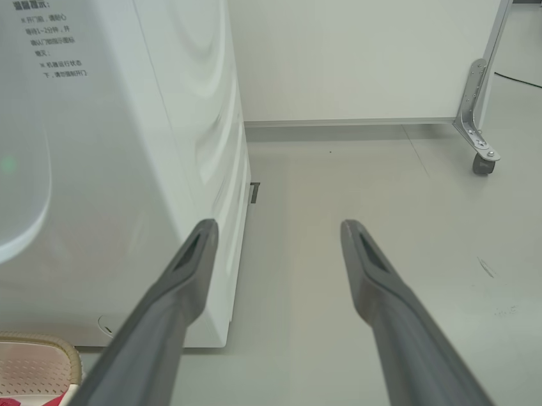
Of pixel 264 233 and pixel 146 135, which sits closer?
pixel 146 135

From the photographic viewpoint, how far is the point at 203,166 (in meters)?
0.367

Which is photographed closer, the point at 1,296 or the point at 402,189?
the point at 1,296

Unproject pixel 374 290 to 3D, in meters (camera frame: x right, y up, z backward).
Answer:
(0.026, -0.022, -0.079)

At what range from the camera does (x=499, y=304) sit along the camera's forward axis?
51.7 centimetres

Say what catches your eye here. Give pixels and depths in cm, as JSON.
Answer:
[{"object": "washing machine", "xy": [126, 162], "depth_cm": 23.3}]

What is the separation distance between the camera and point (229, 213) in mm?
507

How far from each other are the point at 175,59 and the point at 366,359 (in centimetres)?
45.9

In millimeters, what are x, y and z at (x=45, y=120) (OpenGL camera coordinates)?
(-156, 57, -209)

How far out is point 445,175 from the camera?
787 mm

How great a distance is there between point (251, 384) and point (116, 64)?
1.400ft

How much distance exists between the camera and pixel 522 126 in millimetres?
956

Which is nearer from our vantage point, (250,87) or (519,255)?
(519,255)

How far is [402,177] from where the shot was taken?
0.788m

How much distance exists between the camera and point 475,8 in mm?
667

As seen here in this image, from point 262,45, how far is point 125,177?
62.4 centimetres

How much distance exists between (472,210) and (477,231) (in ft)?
0.217

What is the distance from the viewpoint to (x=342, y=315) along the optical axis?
0.513 meters
